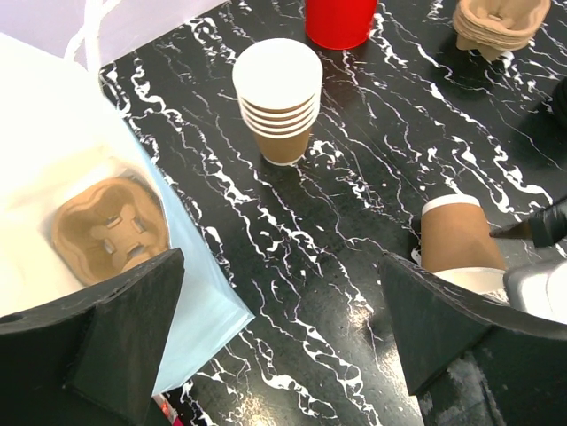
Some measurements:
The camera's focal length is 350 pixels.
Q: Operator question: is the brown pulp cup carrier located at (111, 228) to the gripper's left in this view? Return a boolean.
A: true
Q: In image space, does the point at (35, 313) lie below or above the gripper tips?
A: below
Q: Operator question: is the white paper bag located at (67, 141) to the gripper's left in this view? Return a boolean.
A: true
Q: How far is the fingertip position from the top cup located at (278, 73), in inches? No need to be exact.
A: 10 inches
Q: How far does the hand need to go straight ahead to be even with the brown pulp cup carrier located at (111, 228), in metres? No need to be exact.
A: 0.17 metres
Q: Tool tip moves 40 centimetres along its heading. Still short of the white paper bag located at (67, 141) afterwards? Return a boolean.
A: false
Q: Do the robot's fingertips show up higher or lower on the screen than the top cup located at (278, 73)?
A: lower
